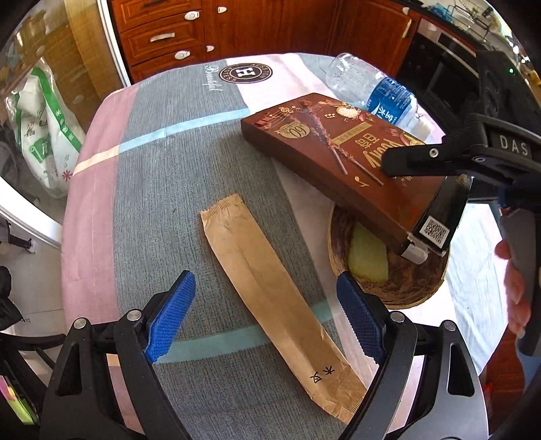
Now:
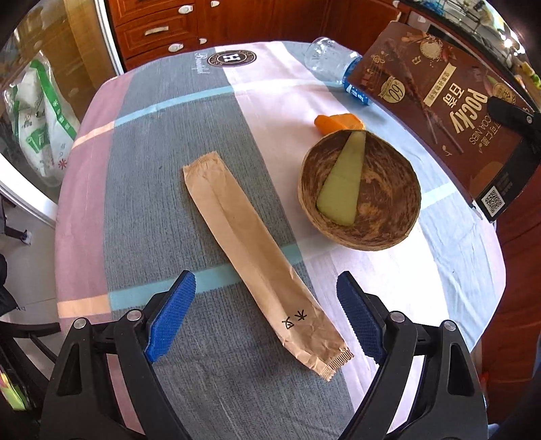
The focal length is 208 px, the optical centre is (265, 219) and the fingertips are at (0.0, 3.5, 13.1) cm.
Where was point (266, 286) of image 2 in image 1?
[296, 346]
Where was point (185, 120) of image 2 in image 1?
[198, 150]
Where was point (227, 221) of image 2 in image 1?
[254, 280]
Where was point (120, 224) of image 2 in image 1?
[133, 275]
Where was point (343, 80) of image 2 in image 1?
[368, 102]
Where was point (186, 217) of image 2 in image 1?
[208, 274]
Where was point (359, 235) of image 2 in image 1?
[395, 288]
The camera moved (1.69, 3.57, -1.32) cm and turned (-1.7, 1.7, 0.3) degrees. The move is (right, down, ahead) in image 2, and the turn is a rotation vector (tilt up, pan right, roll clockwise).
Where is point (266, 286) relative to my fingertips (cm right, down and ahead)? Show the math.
In image 1: (296, 346)
Lens distortion: too large to triangulate
Depth by eye ≈ 13.5 cm
Right of the camera ≈ 0.1 cm
Down from the camera ≈ 4.5 cm
From the fingertips = (right, down, depth) - fingertips = (0.1, 4.5, 13.5) - (0.0, 3.5, 13.1) = (0.1, 1.0, 0.4) cm
Would the fingertips close on that exact spot? maybe
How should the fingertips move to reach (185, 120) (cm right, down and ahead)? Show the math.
In image 1: (198, 150)
Lens distortion: too large to triangulate
Depth by eye ≈ 19.4 cm
Right of the camera ≈ -8.6 cm
Down from the camera ≈ -10.7 cm
From the fingertips = (right, down, depth) - fingertips = (-8.6, -10.7, 19.4) - (0.0, 3.5, 13.1) = (-8.6, -14.2, 6.3) cm
Would the fingertips close on that exact spot? no
